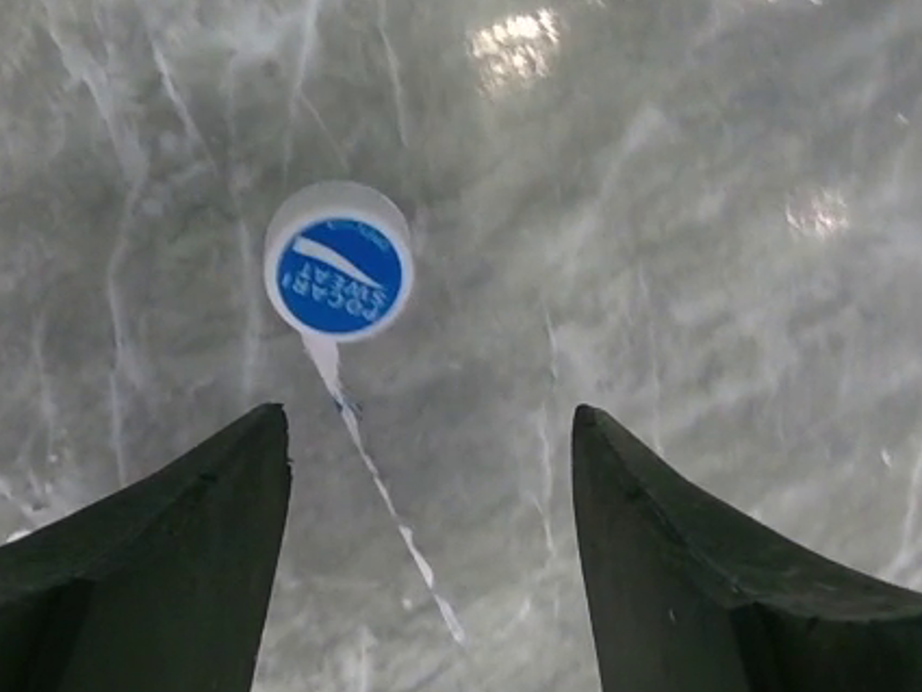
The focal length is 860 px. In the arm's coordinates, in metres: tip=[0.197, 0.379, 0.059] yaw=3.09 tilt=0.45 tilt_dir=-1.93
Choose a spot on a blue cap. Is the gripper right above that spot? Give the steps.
Blue cap: at (337, 274)
Going straight down, the gripper lands at: (405, 314)
Gap right in the picture ≈ -0.015 m
Gap up in the picture ≈ 0.017 m
Picture right, in the arm's axes = (cos(yaw), sin(yaw)) = (cos(3.09), sin(3.09)) = (-0.999, 0.052)
Picture up, in the arm's axes = (-sin(yaw), cos(yaw)) = (-0.052, -0.999)
Move = gap right × picture right + gap up × picture up = -0.015 × (-0.999, 0.052) + 0.017 × (-0.052, -0.999) = (0.014, -0.018) m
Target = tip + move = (0.197, 0.379) + (0.014, -0.018) = (0.211, 0.361) m
Length of the move = √(0.014² + (-0.018)²) = 0.023 m
Lined up (within 0.02 m)? 0.023 ≥ 0.02, so no
